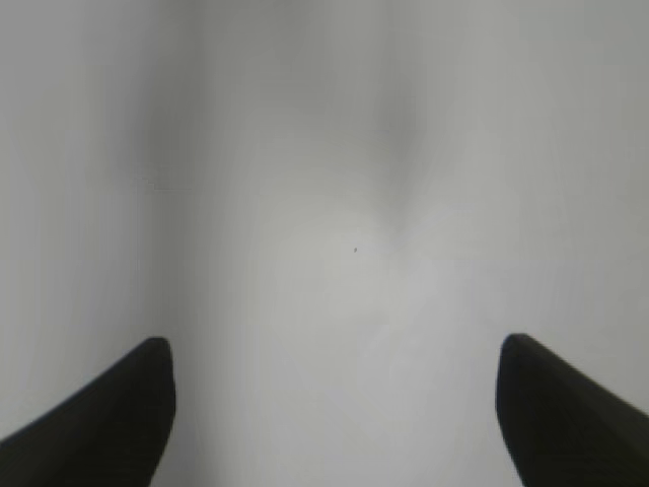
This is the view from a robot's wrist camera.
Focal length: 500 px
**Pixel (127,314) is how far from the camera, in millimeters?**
289 mm

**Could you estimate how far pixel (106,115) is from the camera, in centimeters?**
26.8 cm

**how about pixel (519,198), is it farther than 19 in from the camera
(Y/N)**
N

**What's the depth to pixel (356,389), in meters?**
0.295 m

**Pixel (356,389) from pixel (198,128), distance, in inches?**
6.8 in

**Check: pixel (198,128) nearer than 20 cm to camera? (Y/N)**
N

